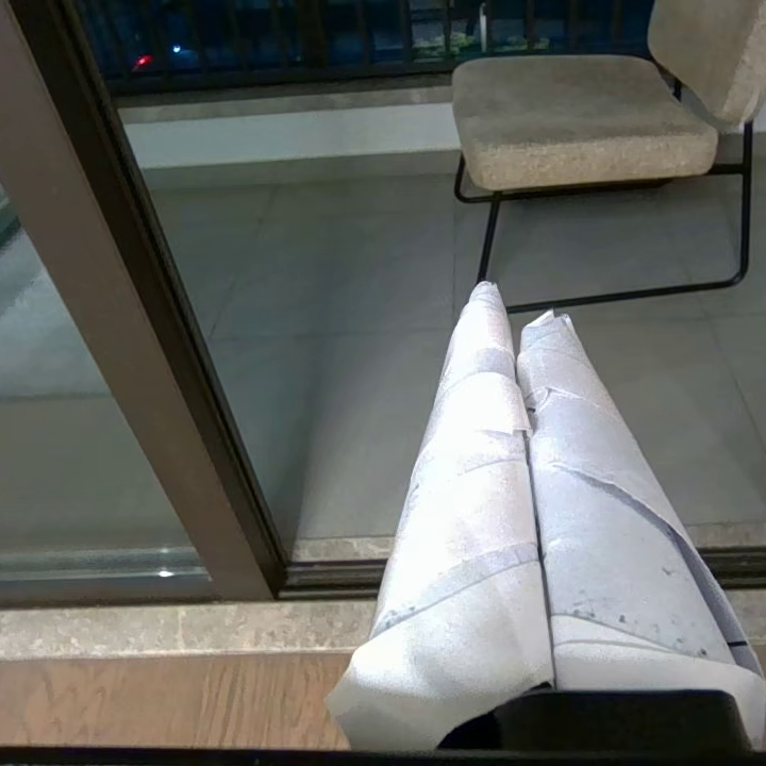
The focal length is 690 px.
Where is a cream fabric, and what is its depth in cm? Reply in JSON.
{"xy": [568, 120], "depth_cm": 152.0}
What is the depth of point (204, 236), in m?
2.001
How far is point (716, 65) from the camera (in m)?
1.514
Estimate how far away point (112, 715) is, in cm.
99.3
